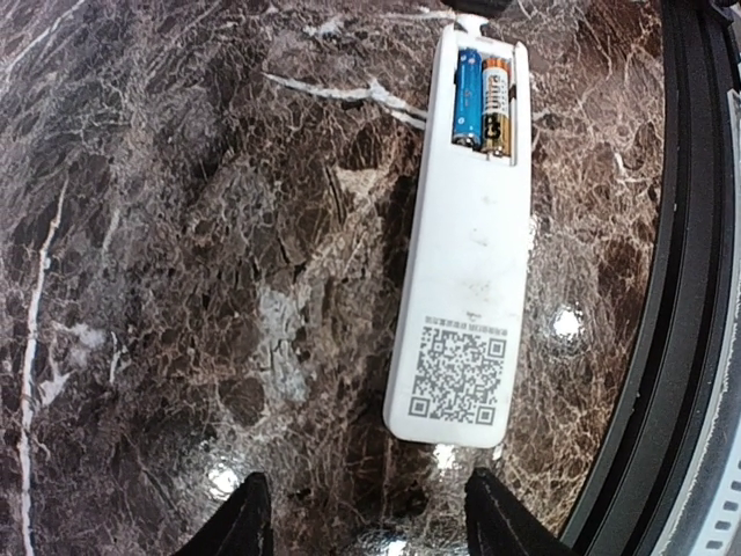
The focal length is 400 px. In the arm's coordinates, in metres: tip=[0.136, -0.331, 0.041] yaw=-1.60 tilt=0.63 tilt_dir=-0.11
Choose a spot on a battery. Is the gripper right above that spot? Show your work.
Battery: pixel (467, 124)
Spot straight below the gripper: (364, 462)
Gap right in the image ≈ 0.036 m
Gap up in the image ≈ 0.109 m
Image right, in the arm's axes = (cos(yaw), sin(yaw)) = (cos(-1.60), sin(-1.60)) = (-0.029, -1.000)
Image up, in the arm's axes = (-sin(yaw), cos(yaw)) = (1.000, -0.029)
Move = gap right × image right + gap up × image up = 0.036 × (-0.029, -1.000) + 0.109 × (1.000, -0.029) = (0.108, -0.039) m
New position = tip + move = (0.136, -0.331) + (0.108, -0.039) = (0.244, -0.370) m
Distance to move = √(0.108² + (-0.039)²) = 0.115 m
Lined up (within 0.02 m)? 0.115 ≥ 0.02, so no
